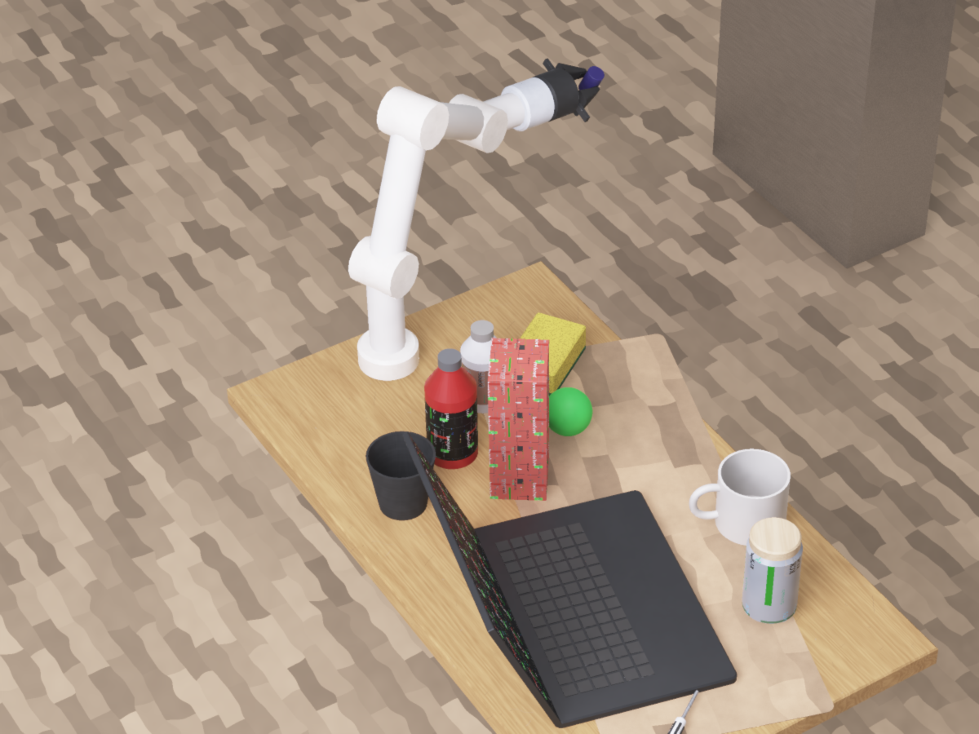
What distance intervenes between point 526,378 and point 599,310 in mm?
1544

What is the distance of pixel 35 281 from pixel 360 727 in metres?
1.27

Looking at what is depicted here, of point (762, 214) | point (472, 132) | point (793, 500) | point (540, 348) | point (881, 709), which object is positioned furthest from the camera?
point (762, 214)

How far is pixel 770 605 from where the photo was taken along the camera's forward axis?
290.3 cm

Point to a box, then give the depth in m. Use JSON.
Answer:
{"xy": [519, 418], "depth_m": 3.002}

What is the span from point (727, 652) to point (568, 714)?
0.22 metres

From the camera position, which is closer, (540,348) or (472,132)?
(540,348)

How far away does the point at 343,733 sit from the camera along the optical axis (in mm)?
3751

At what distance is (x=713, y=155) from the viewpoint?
4.85 meters

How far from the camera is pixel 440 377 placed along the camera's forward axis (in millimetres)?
3063

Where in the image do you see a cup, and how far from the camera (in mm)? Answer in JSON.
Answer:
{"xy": [398, 475], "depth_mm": 3103}

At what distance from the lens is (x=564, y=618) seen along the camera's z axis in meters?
2.92

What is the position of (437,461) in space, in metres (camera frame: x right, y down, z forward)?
(-0.067, 0.121, 3.139)

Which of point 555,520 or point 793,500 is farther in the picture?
point 793,500

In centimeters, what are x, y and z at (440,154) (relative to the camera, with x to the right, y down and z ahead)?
(-9.7, -42.3, 486.2)

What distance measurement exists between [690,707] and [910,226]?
6.481 ft

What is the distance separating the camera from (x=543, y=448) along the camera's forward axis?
9.952 feet

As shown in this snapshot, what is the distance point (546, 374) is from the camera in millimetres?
2969

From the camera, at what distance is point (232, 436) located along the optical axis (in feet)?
13.96
